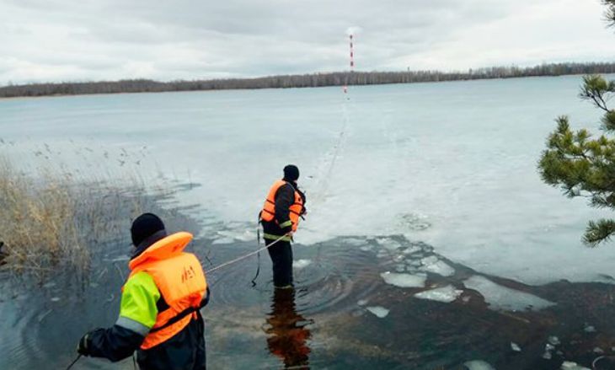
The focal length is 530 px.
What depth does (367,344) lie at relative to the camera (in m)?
4.62

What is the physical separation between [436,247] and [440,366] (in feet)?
9.62

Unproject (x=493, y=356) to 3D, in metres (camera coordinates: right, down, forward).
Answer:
(1.52, 1.40, 4.32)

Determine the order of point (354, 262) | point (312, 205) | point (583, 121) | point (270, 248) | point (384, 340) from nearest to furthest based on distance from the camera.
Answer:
1. point (384, 340)
2. point (270, 248)
3. point (354, 262)
4. point (312, 205)
5. point (583, 121)

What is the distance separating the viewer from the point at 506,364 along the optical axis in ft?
13.8

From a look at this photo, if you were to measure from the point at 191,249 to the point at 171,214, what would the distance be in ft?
6.27

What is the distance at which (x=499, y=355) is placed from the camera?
14.2ft

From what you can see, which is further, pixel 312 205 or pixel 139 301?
pixel 312 205

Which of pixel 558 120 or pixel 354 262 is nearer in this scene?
pixel 558 120

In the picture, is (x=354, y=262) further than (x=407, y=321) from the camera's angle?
Yes

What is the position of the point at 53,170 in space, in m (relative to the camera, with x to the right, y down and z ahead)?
(-6.11, -0.34, 12.70)

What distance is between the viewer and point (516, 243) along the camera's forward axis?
6.91m

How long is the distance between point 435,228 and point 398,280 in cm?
200

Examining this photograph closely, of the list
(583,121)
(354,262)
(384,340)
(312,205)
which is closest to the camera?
(384,340)

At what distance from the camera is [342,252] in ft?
23.0

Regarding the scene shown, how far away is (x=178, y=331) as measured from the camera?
2793 millimetres

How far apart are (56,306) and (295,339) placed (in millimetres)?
2749

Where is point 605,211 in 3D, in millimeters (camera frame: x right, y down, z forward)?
(4598, 403, 8148)

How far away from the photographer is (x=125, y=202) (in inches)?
395

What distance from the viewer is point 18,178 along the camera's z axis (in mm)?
10562

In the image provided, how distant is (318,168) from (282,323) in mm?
7593

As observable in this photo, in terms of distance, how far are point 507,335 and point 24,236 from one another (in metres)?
6.19

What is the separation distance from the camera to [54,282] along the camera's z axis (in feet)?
20.8
